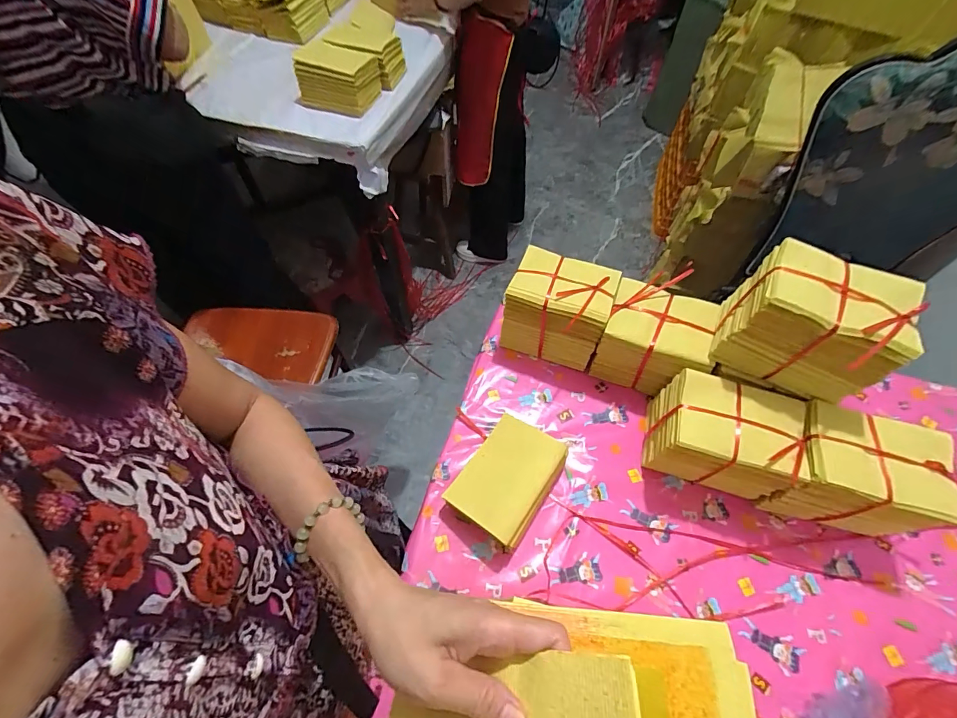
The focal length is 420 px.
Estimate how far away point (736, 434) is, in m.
0.554
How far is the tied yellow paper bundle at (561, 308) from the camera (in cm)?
72.0
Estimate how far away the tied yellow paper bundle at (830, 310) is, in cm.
54.5
